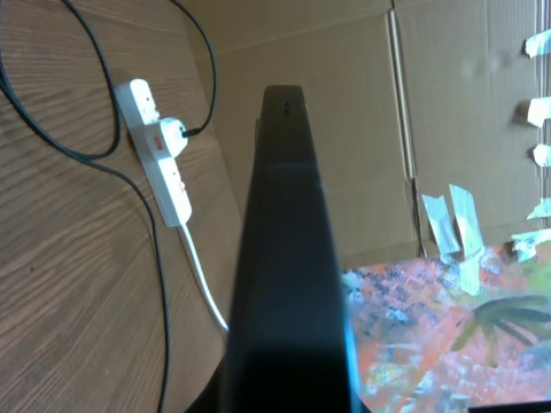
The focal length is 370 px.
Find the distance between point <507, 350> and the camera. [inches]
Close to 42.2 inches.
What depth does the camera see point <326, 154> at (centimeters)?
Looks like 90.6 centimeters.
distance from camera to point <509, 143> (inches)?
It's roughly 34.0 inches from the lens.
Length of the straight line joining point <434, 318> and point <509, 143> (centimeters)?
About 51.4 centimeters apart.
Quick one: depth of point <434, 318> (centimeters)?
104.8 centimeters or so.
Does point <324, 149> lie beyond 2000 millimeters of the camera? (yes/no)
no
